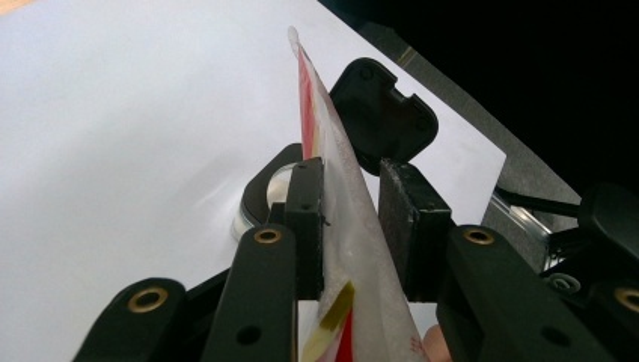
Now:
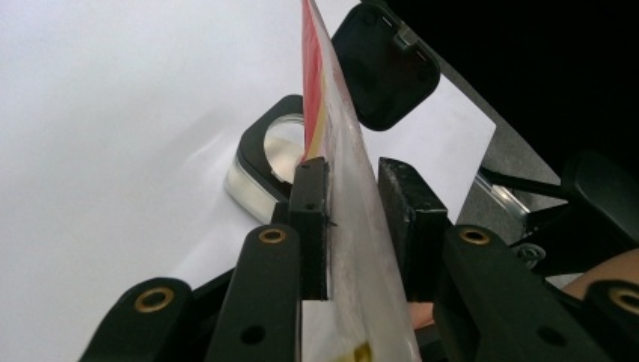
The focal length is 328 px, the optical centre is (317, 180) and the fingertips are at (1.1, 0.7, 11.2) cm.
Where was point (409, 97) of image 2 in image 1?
[411, 144]
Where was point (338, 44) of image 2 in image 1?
[337, 95]
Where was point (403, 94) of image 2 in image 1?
[405, 139]
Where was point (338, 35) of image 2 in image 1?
[337, 87]
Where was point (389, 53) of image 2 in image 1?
[387, 104]
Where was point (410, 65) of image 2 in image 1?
[409, 116]
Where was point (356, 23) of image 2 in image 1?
[353, 77]
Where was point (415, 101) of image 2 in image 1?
[415, 150]
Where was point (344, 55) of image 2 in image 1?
[344, 105]
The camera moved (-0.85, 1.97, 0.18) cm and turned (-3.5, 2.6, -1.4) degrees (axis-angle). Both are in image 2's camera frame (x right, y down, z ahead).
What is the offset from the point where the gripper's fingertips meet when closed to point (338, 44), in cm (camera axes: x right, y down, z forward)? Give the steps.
Match in image 1: (337, 95)
Lens distortion: small
Corrected for the turn = (337, 95) rotated by (3.5, -2.6, 1.4) degrees = (325, 74)
Parallax in y = 74 − 44 = 30 px
Pixels from centre = 74 − 180 = -106 px
Depth = (focal length × move down − pixels from centre × move ahead) ÷ parallax = (328 × 1.97 − (-106) × 0.18) ÷ 30 = (646.16 − (-19.08)) ÷ 30 = 665.24 ÷ 30 = 22.2 cm
Right of the camera = (x − centre x) × depth ÷ focal length = (338 − 317) × 22.2 ÷ 328 = 1.4 cm
Down from the camera = (y − centre y) × depth ÷ focal length = (44 − 180) × 22.2 ÷ 328 = -9.2 cm
Offset = (right, down, depth) − fingertips = (1.4, -9.2, 22.2) − (1.1, 0.7, 11.2) = (0.3, -9.9, 11.0) cm
If I closed now, would that point be between the fingertips? no
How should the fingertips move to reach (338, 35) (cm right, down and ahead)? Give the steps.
Match in image 1: (337, 87)
Lens distortion: small
Corrected for the turn = (337, 87) rotated by (3.5, -2.6, 1.4) degrees = (325, 65)
Parallax in y = 65 − 35 = 30 px
Pixels from centre = 65 − 180 = -115 px
Depth = (focal length × move down − pixels from centre × move ahead) ÷ parallax = (328 × 1.97 − (-115) × 0.18) ÷ 30 = (646.16 − (-20.7)) ÷ 30 = 666.86 ÷ 30 = 22.2 cm
Right of the camera = (x − centre x) × depth ÷ focal length = (338 − 317) × 22.2 ÷ 328 = 1.4 cm
Down from the camera = (y − centre y) × depth ÷ focal length = (35 − 180) × 22.2 ÷ 328 = -9.8 cm
Offset = (right, down, depth) − fingertips = (1.4, -9.8, 22.2) − (1.1, 0.7, 11.2) = (0.3, -10.5, 11.0) cm
If I closed now, would that point be between the fingertips? no
